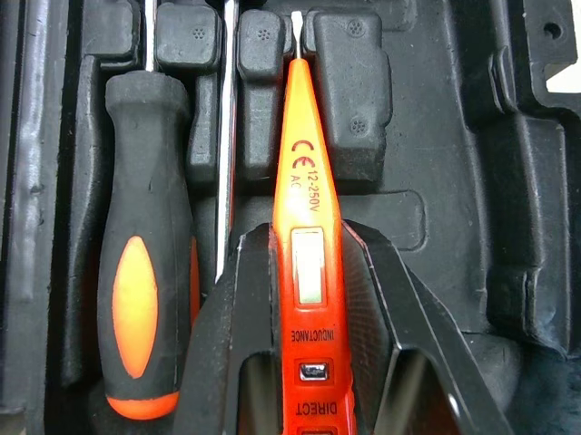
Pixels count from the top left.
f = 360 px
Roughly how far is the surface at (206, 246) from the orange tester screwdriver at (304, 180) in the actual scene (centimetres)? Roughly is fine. 3cm
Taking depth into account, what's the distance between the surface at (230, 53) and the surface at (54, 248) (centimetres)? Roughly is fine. 7cm
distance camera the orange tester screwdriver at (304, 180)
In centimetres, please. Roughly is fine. 10cm
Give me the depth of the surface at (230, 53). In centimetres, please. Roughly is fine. 10cm
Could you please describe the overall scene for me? The view looks down into a black molded plastic tool case with shaped slots for tools. A screwdriver with a black and orange handle lies on the left, next to a slim silver metal shaft. In the middle, dark gripper fingers are positioned on either side of an orange tester printed with black lettering.
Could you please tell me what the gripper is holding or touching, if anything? An orange voltage tester
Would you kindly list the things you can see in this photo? I can see an orange voltage tester, a black and orange screwdriver, a slim silver metal shaft, a black molded tool case and dark gripper fingers.
